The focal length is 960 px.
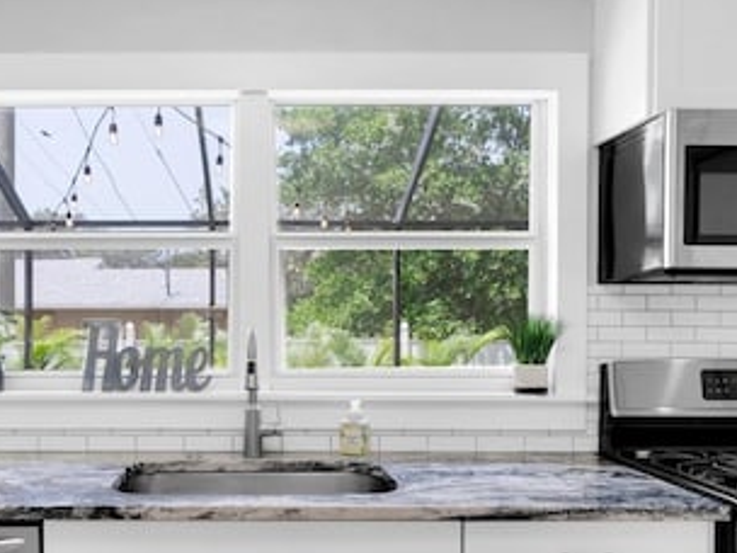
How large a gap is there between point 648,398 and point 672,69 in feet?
3.16

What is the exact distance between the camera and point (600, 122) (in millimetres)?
2994

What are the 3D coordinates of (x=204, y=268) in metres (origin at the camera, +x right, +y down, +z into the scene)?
(-0.53, -0.03, 3.05)

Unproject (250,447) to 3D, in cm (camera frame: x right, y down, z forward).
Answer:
(-35, 50, 279)

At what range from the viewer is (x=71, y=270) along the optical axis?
3.01 m

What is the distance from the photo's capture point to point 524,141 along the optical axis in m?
3.16

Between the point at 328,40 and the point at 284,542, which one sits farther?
the point at 328,40

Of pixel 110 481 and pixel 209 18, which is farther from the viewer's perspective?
pixel 209 18

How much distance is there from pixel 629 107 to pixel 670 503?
1111mm

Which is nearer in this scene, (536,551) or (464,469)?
(536,551)

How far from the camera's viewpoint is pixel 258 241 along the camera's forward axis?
117 inches

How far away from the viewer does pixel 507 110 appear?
124 inches

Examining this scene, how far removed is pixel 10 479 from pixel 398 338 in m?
1.29

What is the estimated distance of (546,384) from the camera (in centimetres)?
298

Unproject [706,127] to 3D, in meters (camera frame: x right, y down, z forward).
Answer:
(0.85, -0.37, 2.59)

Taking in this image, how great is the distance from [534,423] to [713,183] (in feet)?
2.83

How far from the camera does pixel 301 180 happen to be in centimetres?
308

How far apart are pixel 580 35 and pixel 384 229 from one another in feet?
2.69

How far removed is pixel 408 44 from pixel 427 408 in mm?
1101

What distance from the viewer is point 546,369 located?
299 centimetres

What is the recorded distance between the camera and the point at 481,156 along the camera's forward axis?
315 cm
